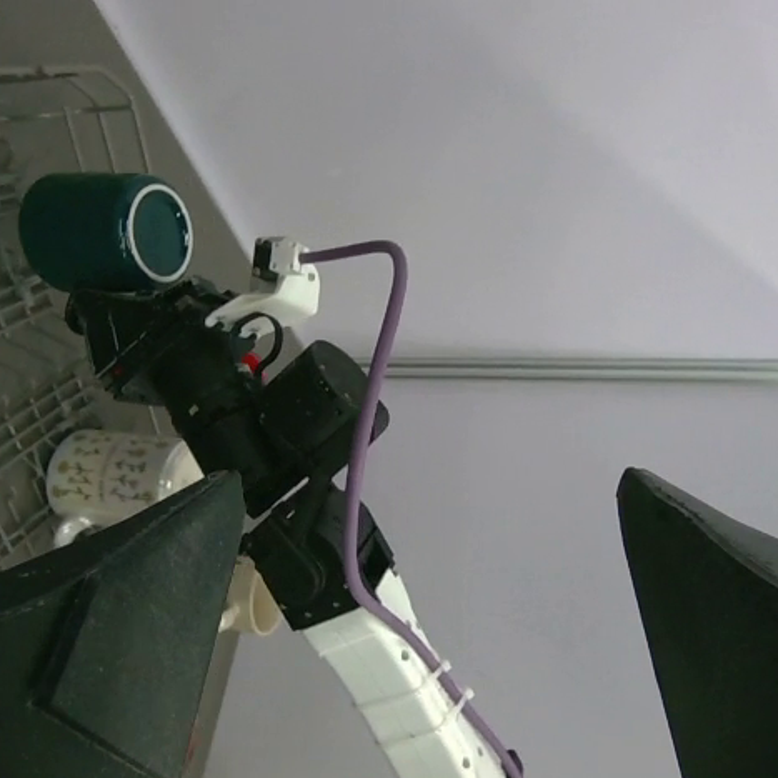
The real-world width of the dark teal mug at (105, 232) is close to 3.2 inches.
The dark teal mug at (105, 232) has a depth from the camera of 17.4 inches.
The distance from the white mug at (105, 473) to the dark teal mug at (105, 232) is 8.8 inches.
